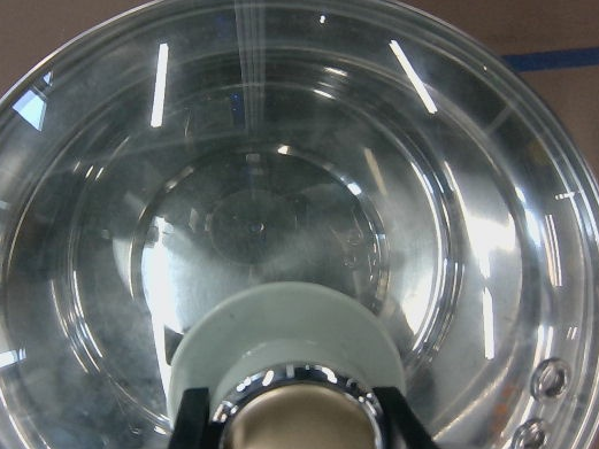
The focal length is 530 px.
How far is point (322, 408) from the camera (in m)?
0.128
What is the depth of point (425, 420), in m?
0.231
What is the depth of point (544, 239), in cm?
19.4
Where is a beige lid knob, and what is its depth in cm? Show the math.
Position in the image: (296, 443)
Edge pixels: (224, 438), (381, 438)
Size in pixels = 381 - 224 = 157 px
Real size ~ 3.8 cm
Depth = focal length * real size / size in pixels = 530 * 3.8 / 157 = 12.8 cm
